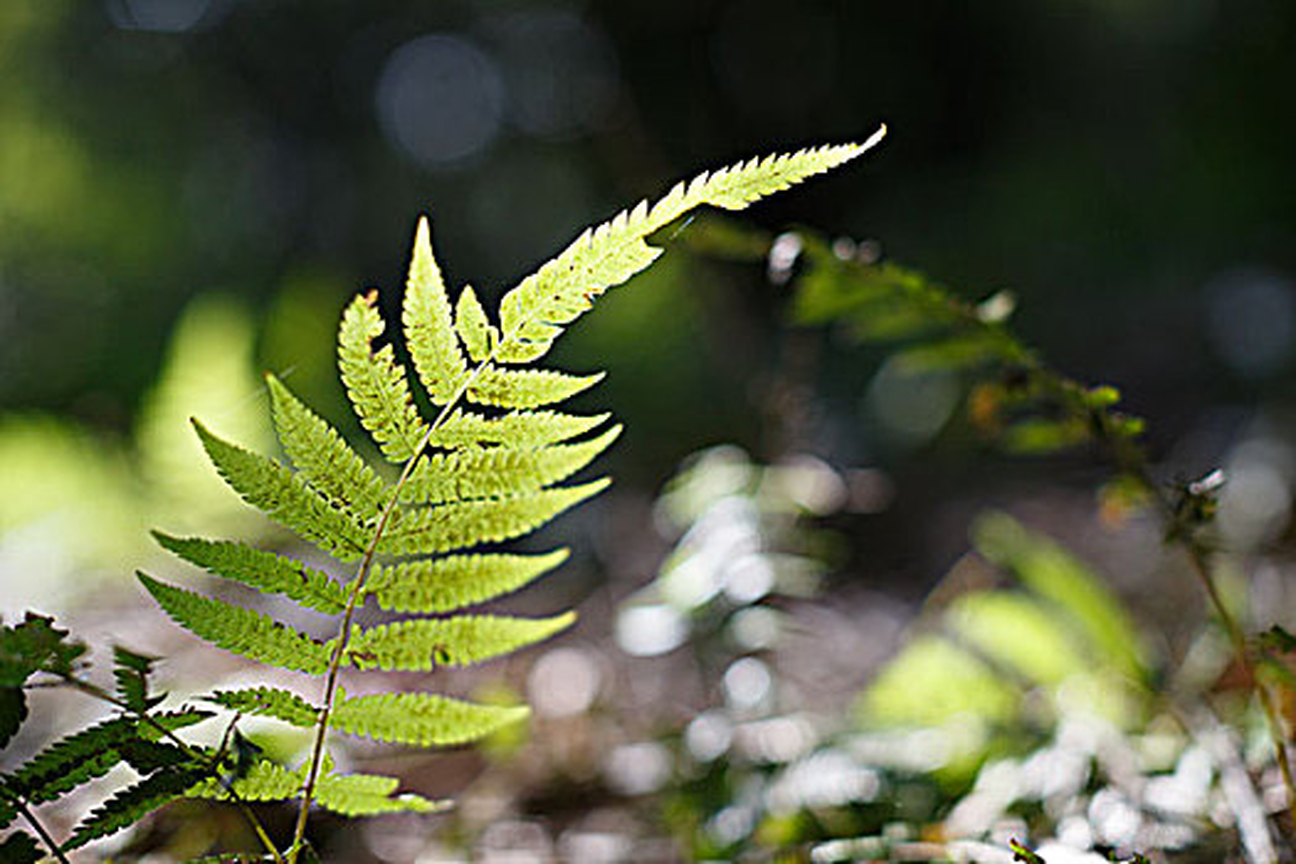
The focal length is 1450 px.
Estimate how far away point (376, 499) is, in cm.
28.8
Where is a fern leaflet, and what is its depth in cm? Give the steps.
Location: (450, 640)
Edge pixels: (346, 652), (573, 620)
Size in the image = sqrt((573 - 346)^2 + (652 - 620)^2) = 229 px
Physical size ≈ 4.7 cm
Distance from the camera = focal length * physical size / size in the image = 1450 * 4.7 / 229 = 29.8 cm
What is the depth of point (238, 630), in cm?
28.0
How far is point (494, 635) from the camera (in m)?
0.302
